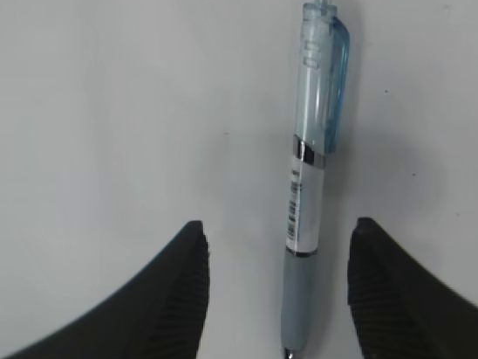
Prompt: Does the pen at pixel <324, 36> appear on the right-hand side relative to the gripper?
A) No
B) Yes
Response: B

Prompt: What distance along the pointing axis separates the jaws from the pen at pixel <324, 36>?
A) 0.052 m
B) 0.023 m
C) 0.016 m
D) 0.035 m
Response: D

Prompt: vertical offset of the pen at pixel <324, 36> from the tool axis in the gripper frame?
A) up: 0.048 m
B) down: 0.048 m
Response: A

